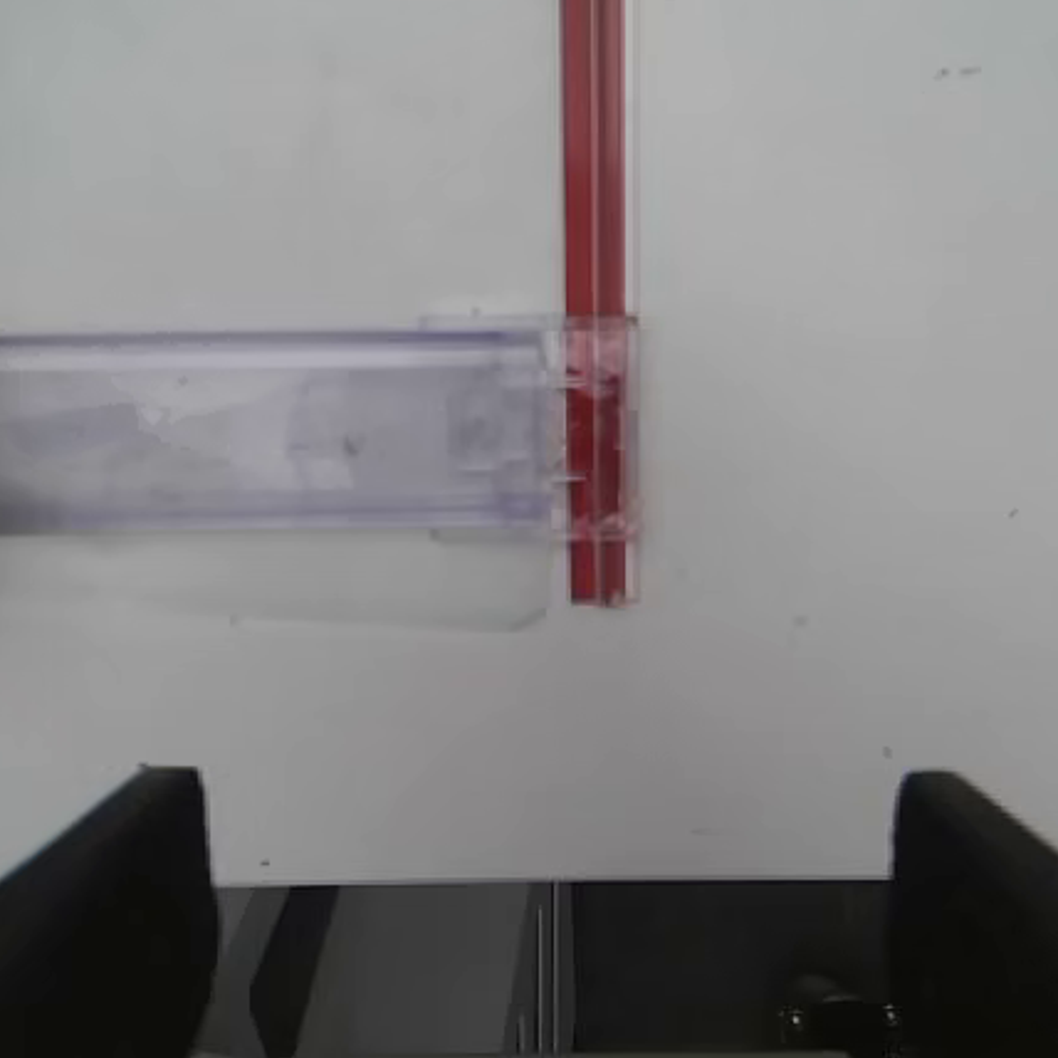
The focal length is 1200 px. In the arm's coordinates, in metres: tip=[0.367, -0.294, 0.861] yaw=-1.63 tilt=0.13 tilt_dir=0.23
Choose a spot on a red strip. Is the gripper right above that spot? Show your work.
Red strip: pixel (592, 495)
Going straight down, the gripper lands at: (568, 574)
Error right in the picture ≈ 0.004 m
Error up in the picture ≈ 0.015 m
Picture right, in the arm's axes = (cos(yaw), sin(yaw)) = (cos(-1.63), sin(-1.63)) = (-0.059, -0.998)
Picture up, in the arm's axes = (-sin(yaw), cos(yaw)) = (0.998, -0.059)
Move = error right · picture right + error up · picture up = 0.004 · (-0.059, -0.998) + 0.015 · (0.998, -0.059) = (0.015, -0.005) m
Target = tip + move = (0.367, -0.294) + (0.015, -0.005) = (0.382, -0.299) m
Length of the move = √(0.015² + (-0.005)²) = 0.016 m
Lined up (within 0.02 m)? 0.016 < 0.02, so yes
